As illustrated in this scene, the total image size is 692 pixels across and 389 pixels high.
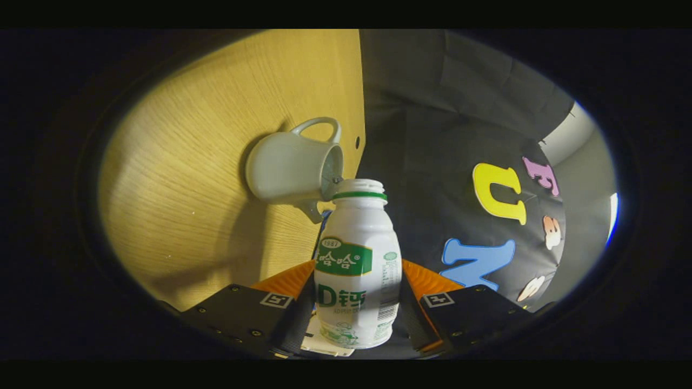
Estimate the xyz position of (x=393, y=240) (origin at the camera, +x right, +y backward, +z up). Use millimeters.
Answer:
(31, -103, -25)

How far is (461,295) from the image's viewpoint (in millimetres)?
61

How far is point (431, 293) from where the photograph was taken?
7.5 centimetres

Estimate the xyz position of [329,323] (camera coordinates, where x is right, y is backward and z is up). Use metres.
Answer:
(-0.012, -0.086, -0.094)

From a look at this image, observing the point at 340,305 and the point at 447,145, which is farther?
the point at 447,145

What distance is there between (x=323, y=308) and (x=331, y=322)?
0.048ft

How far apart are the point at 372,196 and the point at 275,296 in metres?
0.092

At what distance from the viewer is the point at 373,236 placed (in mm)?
96

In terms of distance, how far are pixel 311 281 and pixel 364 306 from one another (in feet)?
0.143

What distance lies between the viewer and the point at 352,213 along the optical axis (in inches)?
4.03

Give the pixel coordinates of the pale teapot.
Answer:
(291, 173)

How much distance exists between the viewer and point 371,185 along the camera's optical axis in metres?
0.108

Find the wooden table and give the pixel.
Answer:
[215, 135]

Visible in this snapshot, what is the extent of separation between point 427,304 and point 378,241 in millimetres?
54

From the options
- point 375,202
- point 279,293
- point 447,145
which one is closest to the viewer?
point 279,293

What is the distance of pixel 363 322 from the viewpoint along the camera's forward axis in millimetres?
81

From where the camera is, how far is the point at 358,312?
83 mm

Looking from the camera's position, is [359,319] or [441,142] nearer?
[359,319]

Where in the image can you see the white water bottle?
[358, 270]

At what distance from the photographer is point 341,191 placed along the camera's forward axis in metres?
0.108
